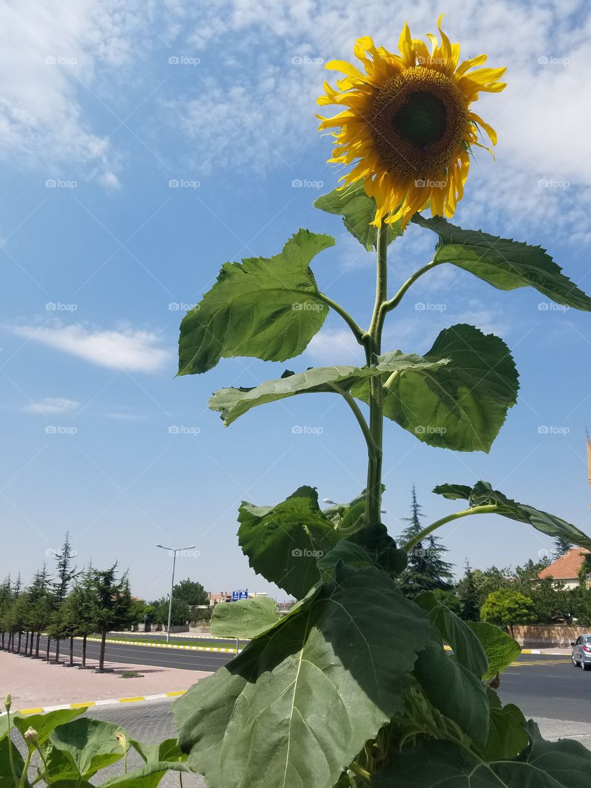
(1) How long does the green leaf seen at (314, 384) measure from end to end? [m]
Solution: 0.32 m.
(2) Please check if the sunflower's width goes beyond 0.1 m. Return a boolean.
Solution: True
(3) Checking: how far is the green leaf seen at (314, 384) from my camera right now? [m]
Solution: 1.32 m.
